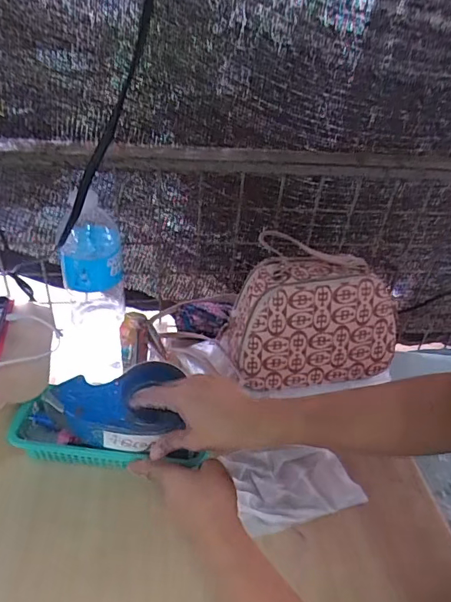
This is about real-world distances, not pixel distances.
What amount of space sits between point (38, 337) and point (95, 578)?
305 millimetres

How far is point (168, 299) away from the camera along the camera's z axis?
2.435 ft

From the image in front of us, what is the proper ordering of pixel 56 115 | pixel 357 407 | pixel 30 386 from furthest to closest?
1. pixel 30 386
2. pixel 56 115
3. pixel 357 407

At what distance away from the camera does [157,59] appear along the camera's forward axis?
0.50 m

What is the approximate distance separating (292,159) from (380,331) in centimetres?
25.9

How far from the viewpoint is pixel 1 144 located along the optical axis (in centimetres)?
54.0

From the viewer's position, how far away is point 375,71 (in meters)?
0.64

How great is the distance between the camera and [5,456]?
1.736 ft

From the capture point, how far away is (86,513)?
48.0 centimetres

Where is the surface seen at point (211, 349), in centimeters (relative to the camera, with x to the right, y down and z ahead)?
(-2.0, 6.9, 64.2)

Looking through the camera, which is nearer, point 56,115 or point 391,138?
point 56,115

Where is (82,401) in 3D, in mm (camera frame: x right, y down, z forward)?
(-154, 108, 487)

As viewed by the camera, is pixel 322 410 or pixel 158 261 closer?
pixel 322 410

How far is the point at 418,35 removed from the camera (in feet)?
2.11

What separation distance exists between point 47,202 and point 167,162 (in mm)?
169

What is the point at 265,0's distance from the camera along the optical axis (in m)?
0.52

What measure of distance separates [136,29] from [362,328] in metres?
0.44

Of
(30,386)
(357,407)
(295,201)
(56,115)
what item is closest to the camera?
(357,407)

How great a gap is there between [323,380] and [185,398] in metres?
0.26

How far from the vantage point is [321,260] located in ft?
2.00

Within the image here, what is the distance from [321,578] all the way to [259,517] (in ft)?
0.28

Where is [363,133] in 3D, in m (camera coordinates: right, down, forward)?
(0.203, -0.247, 0.668)

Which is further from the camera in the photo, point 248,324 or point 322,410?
point 248,324
